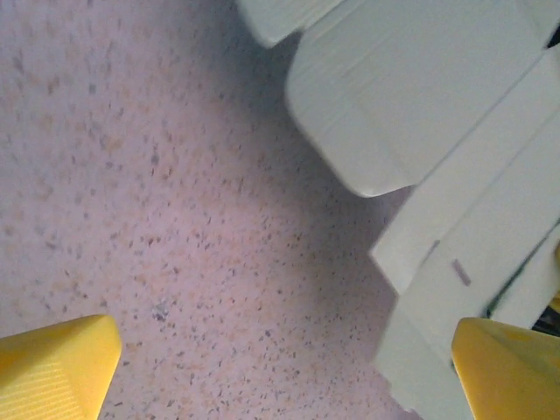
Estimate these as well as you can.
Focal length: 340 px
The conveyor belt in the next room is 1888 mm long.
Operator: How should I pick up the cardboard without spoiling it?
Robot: Gently, by an edge, without crushing it.
Operator: Which is further into the scene, point (545, 226) or the paper box @ (437, 115)?
Robot: It's point (545, 226).
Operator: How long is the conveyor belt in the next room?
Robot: The conveyor belt is 1888 mm long.
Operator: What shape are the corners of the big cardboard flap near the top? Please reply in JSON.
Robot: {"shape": "rounded"}
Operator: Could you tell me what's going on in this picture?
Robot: A pale, unfolded cardboard box with flaps lies over a speckled pinkish surface, with two yellow gripper fingers showing at the bottom corners.
